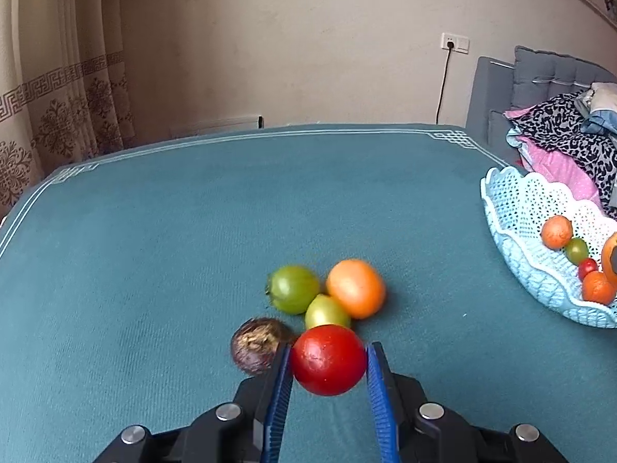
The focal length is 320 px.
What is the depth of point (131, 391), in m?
0.166
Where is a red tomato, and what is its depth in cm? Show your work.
Location: (329, 359)
Edge pixels: (301, 384), (355, 335)
Apparent size = sqrt((355 - 301)^2 + (384 - 335)^2) = 73 px
True size: about 2.8 cm
Depth = focal length * true size / apparent size = 320 * 2.8 / 73 = 12.3 cm
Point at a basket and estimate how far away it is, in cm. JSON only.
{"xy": [518, 203], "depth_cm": 30.6}
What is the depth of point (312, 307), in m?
0.200
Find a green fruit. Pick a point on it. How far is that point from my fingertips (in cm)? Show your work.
Where the fingertips would meet: at (326, 356), depth: about 13.1 cm
Green fruit: at (291, 287), depth: about 20.5 cm
Ahead = object depth - fingertip depth = 20.5 - 13.1 = 7.4 cm
Right of the fingertips: about -2.2 cm
Down from the fingertips: about -2.6 cm
Straight-line distance = sqrt(ahead^2 + right^2 + down^2) = sqrt(7.4^2 + (-2.2)^2 + (-2.6)^2) = 8.1 cm
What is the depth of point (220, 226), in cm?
28.7
